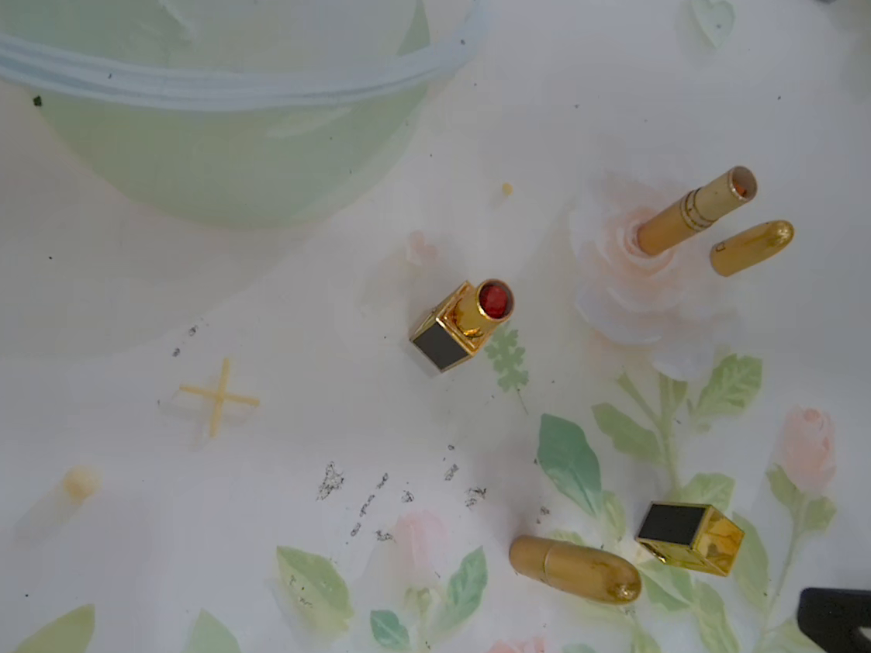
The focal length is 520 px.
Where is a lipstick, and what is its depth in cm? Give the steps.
Pixel: (463, 324)
Endpoints: (445, 299), (485, 342)
Size in pixels = √((485 - 445)² + (342 - 299)²) = 59 px
Real size ≈ 2.4 cm
Depth = focal length · real size / size in pixels = 520 · 2.4 / 59 = 21.2 cm
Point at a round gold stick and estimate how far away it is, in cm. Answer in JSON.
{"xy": [692, 209], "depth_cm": 26.0}
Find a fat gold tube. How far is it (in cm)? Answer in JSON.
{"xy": [575, 567], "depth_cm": 20.5}
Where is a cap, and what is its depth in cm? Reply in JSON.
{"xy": [692, 537], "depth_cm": 24.0}
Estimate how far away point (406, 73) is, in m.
0.273
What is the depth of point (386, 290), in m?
0.255
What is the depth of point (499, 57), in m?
0.288
